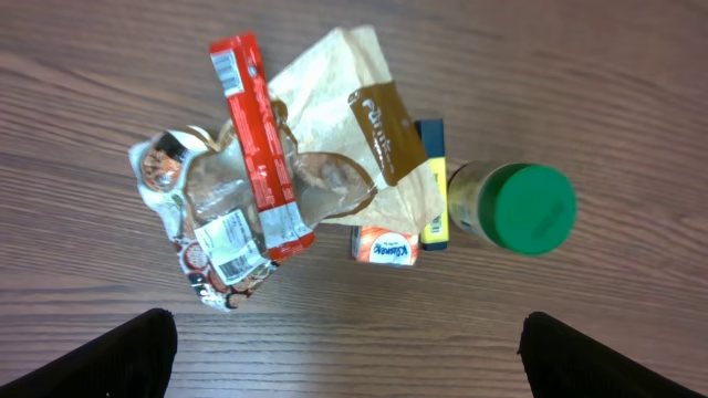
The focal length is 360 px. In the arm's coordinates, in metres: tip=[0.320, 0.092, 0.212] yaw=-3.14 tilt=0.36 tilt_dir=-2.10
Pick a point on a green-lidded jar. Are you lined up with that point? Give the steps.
Green-lidded jar: at (512, 205)
Spot straight below the gripper: (310, 221)
Error right in the image ≈ 0.140 m
Error up in the image ≈ 0.012 m
Image right, in the arm's axes = (cos(yaw), sin(yaw)) = (cos(-3.14), sin(-3.14)) = (-1.000, -0.002)
Image up, in the arm's axes = (-sin(yaw), cos(yaw)) = (0.002, -1.000)
Move = error right × image right + error up × image up = 0.140 × (-1.000, -0.002) + 0.012 × (0.002, -1.000) = (-0.140, -0.012) m
Target = tip + move = (0.320, 0.092) + (-0.140, -0.012) = (0.180, 0.080) m
Length of the move = √((-0.140)² + (-0.012)²) = 0.141 m
Lined up (within 0.02 m)? 0.141 ≥ 0.02, so no
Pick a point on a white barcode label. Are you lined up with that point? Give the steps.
White barcode label: at (222, 59)
Spot straight below the gripper: (310, 221)
Error right in the image ≈ -0.058 m
Error up in the image ≈ 0.110 m
Image right, in the arm's axes = (cos(yaw), sin(yaw)) = (cos(-3.14), sin(-3.14)) = (-1.000, -0.002)
Image up, in the arm's axes = (-sin(yaw), cos(yaw)) = (0.002, -1.000)
Move = error right × image right + error up × image up = -0.058 × (-1.000, -0.002) + 0.110 × (0.002, -1.000) = (0.058, -0.110) m
Target = tip + move = (0.320, 0.092) + (0.058, -0.110) = (0.378, -0.018) m
Length of the move = √(0.058² + (-0.110)²) = 0.124 m
Lined up (within 0.02 m)? 0.124 ≥ 0.02, so no
